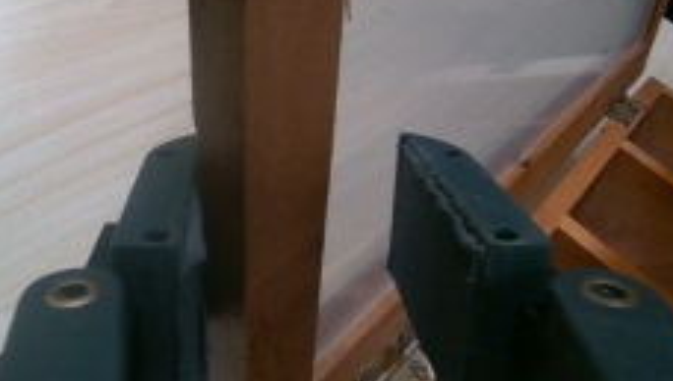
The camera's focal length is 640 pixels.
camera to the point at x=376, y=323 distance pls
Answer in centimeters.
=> The point at x=376, y=323 sits about 12.8 cm away.
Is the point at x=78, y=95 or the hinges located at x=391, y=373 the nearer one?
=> The nearer one is the hinges located at x=391, y=373.
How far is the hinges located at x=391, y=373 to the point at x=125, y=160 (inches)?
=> Close to 4.9 in.
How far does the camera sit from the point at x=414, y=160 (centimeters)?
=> Estimated at 9.0 cm.
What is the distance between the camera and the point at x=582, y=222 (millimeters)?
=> 222 mm or so.
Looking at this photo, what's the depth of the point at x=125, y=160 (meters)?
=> About 0.217 m from the camera.
